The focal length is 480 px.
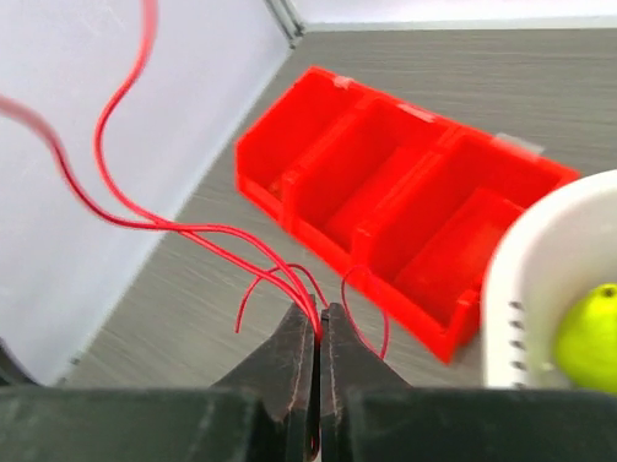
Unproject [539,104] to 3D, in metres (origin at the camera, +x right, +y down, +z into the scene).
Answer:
(0.249, -0.136, 0.513)

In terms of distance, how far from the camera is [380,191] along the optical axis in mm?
548

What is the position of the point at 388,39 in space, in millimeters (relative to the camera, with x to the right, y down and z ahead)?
(115, -275, 699)

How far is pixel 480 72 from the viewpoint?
1.901 feet

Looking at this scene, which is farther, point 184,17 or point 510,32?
point 184,17

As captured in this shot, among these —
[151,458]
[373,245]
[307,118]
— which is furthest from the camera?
[307,118]

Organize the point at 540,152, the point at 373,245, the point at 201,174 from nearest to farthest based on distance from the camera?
the point at 373,245 → the point at 540,152 → the point at 201,174

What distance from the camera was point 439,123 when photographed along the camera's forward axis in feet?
1.498

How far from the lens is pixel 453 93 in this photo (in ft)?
1.906

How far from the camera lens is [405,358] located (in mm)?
430

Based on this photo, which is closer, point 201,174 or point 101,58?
point 101,58

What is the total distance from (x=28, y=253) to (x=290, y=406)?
0.674m

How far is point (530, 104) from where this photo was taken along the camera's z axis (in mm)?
519

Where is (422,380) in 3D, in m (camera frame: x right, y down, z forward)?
(0.100, 0.131, 0.412)

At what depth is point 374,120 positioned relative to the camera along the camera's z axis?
52.9cm

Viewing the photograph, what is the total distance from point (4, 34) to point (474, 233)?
1.844 ft

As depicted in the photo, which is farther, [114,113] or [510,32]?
[114,113]

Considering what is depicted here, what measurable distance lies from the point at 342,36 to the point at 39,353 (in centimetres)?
64.7

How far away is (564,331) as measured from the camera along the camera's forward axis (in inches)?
12.81

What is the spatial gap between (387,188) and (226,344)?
253mm

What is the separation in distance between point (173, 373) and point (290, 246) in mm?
198

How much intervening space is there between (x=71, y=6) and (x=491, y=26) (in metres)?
0.523

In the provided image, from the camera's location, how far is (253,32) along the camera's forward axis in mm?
809
